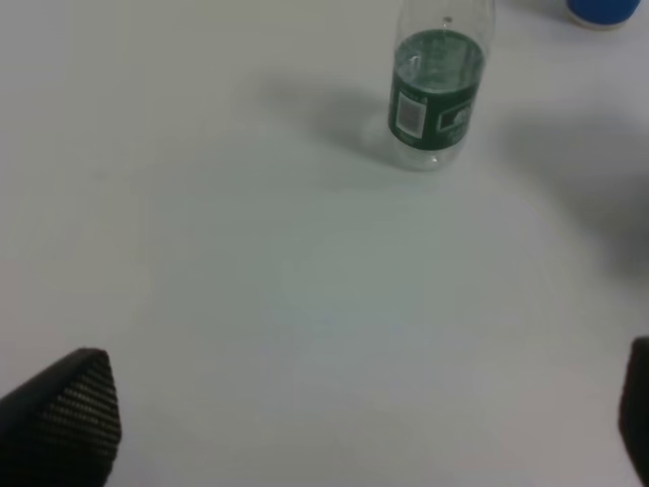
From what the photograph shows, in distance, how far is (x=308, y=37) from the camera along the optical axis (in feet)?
1.733

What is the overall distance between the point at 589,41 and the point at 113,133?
400 mm

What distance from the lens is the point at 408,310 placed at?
37.2 cm

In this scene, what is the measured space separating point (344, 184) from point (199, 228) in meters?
0.105

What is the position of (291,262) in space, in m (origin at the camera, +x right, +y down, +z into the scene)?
(-0.025, 0.010, 0.393)

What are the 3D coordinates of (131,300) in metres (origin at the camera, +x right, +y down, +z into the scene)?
(-0.120, 0.032, 0.374)

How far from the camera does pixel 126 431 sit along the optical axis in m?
0.093

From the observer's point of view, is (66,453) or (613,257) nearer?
(66,453)

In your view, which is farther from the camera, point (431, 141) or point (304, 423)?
point (431, 141)

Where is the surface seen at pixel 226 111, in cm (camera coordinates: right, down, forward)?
(-8.0, -10.5, 47.4)

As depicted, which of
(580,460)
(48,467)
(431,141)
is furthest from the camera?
(431,141)

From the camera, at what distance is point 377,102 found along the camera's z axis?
47.9 cm

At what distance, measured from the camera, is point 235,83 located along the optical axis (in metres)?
0.492

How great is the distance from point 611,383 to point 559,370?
0.265m

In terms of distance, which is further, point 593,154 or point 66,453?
point 593,154

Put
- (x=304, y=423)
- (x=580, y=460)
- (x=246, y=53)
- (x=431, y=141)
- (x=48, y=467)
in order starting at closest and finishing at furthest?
(x=48, y=467) → (x=580, y=460) → (x=304, y=423) → (x=431, y=141) → (x=246, y=53)

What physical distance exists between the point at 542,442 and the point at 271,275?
181 millimetres

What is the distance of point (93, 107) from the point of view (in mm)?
475

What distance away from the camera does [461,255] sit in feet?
1.305

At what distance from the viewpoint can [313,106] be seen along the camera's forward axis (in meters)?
0.478

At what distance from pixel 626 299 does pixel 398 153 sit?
0.573ft

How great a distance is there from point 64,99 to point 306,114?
0.188 meters

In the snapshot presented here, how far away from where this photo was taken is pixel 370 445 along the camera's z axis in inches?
12.68
